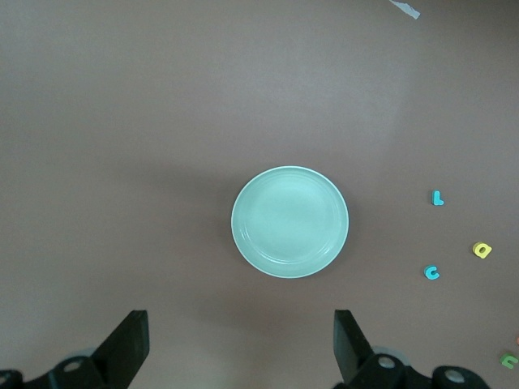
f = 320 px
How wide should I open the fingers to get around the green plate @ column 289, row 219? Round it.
It's about 8 in across.
